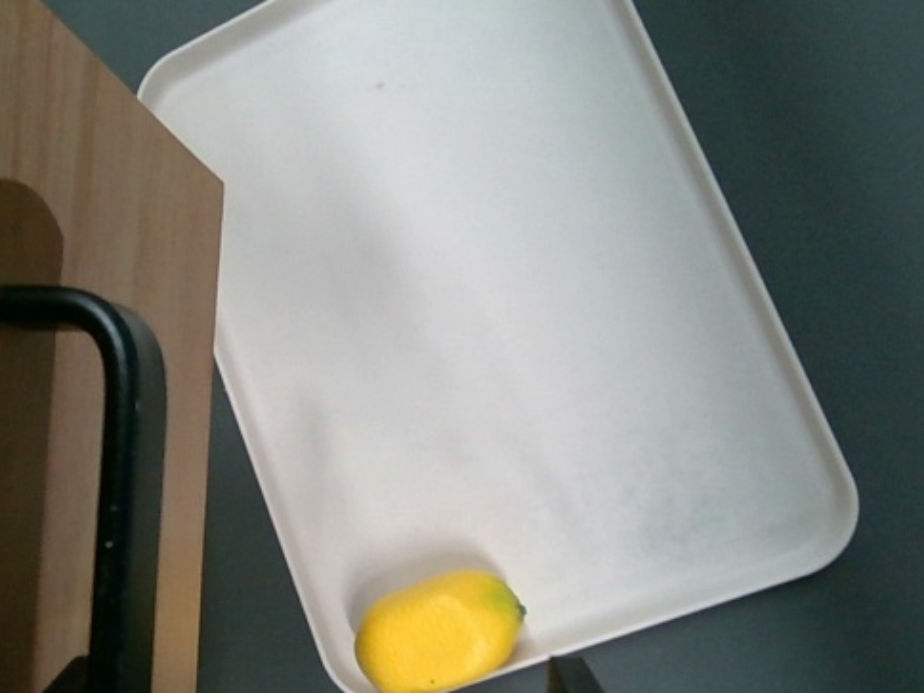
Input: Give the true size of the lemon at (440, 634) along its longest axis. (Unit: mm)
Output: 81mm or so.
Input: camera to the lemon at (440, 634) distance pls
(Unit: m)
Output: It's about 0.337m away.
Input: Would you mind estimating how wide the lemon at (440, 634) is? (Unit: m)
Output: Maybe 0.049m.
